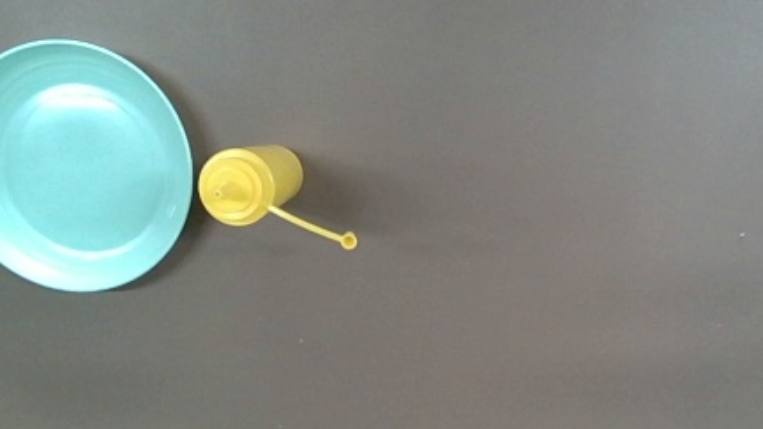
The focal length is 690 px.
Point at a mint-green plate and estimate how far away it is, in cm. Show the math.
Pixel: (69, 163)
Edge pixels: (68, 41), (68, 290)
Size in pixels = 290 - 41 = 249 px
Physical size ≈ 19.7 cm
Depth = focal length * physical size / size in pixels = 690 * 19.7 / 249 = 54.6 cm
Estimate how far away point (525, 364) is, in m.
0.588
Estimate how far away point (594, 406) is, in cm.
59.5
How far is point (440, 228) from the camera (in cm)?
56.5
